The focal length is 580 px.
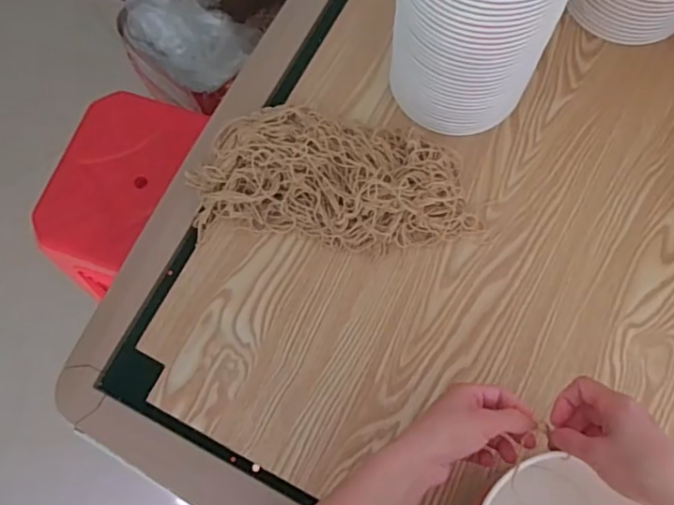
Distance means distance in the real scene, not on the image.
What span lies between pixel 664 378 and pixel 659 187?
21.9 centimetres

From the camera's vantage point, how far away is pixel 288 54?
28.93 inches

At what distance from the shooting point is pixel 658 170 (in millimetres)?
671

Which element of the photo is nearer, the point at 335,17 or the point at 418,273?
the point at 418,273

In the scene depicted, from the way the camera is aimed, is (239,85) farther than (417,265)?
Yes

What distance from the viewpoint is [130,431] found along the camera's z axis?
2.023 feet

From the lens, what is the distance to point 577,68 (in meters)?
0.717

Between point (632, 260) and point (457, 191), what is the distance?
210mm

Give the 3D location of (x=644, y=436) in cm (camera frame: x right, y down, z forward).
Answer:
(21.5, 12.8, 40.2)

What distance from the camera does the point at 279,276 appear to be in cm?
65.1

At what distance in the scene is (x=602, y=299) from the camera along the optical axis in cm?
63.2

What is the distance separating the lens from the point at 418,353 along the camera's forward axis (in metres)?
0.625

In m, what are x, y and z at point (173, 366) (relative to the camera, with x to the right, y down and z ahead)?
(-0.179, 0.125, 0.629)

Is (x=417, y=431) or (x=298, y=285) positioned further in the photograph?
(x=298, y=285)

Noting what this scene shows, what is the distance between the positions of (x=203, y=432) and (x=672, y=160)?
2.020 feet

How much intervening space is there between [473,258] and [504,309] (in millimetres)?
65

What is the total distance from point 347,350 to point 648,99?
473 mm

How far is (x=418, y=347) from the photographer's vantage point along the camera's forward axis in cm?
62.7

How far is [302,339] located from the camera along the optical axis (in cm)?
63.4

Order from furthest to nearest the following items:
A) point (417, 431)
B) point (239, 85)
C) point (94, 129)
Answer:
point (94, 129) → point (239, 85) → point (417, 431)

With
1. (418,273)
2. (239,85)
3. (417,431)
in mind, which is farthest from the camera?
(239,85)

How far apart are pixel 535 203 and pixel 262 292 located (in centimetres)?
33.1

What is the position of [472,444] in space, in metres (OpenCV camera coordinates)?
(0.107, 0.151, 0.452)
